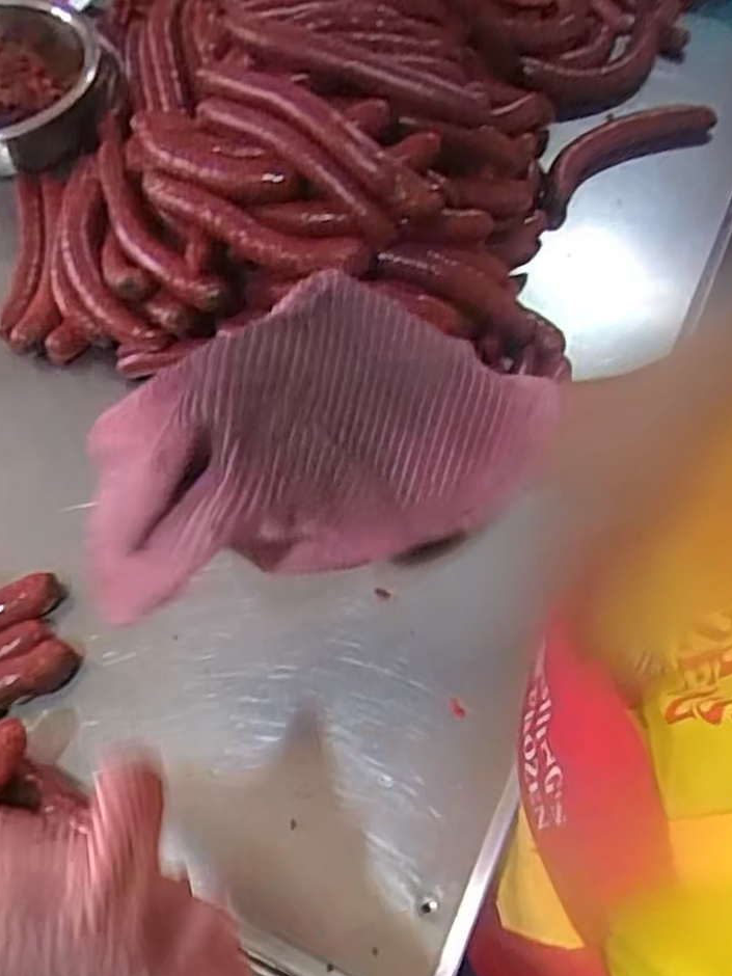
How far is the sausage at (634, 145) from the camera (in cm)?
105.3
